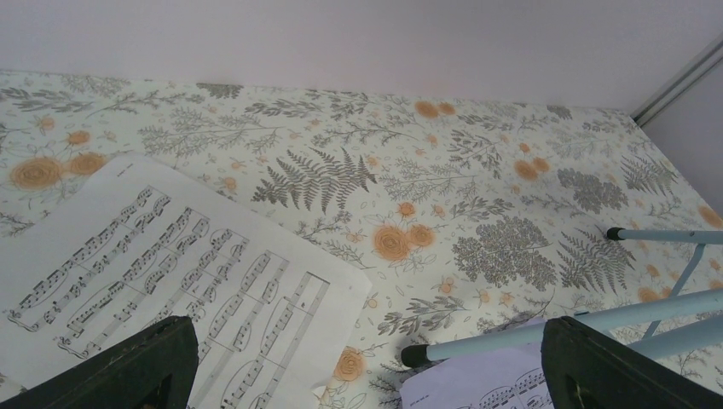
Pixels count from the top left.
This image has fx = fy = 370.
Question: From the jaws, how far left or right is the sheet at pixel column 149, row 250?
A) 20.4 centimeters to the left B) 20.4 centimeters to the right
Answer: A

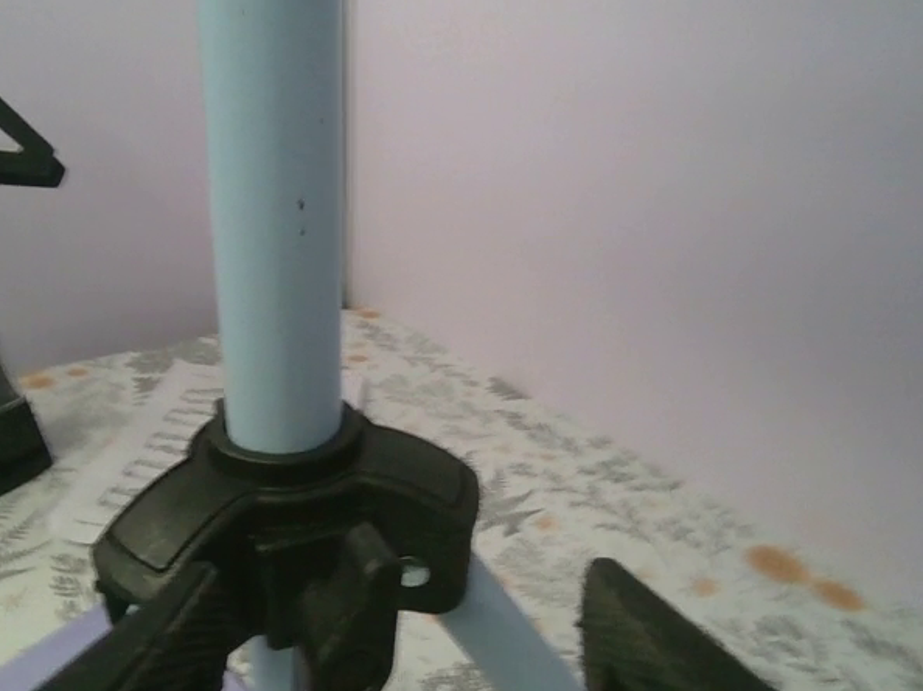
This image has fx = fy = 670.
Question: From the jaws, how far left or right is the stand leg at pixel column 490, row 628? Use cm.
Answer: 1.5 centimeters to the right

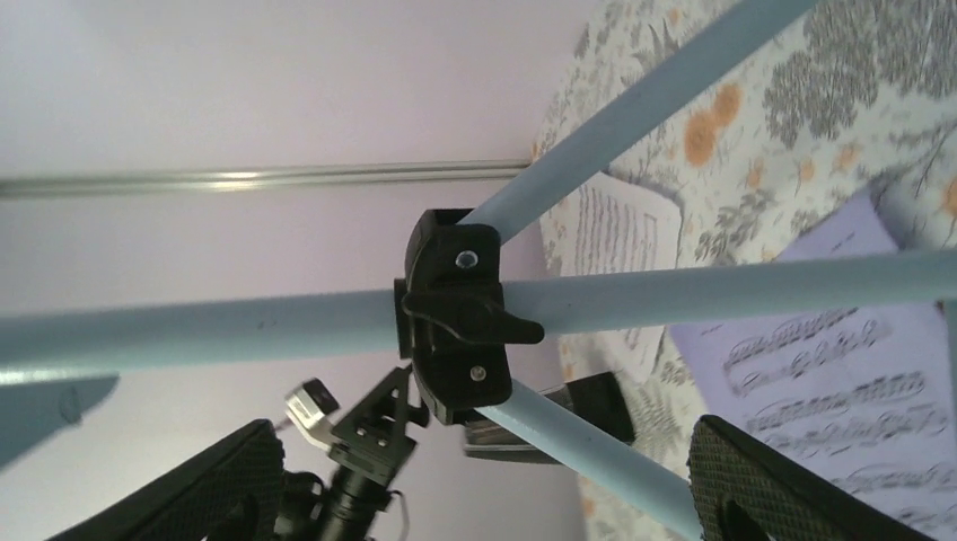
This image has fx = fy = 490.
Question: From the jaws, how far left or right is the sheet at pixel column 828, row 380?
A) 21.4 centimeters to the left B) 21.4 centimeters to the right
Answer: B

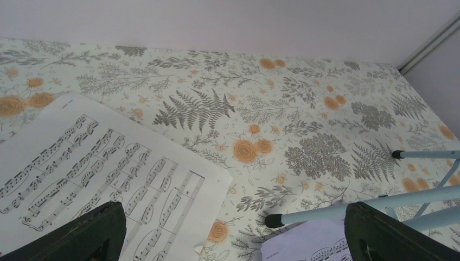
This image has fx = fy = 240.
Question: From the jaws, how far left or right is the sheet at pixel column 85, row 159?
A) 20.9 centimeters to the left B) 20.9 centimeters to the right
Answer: A

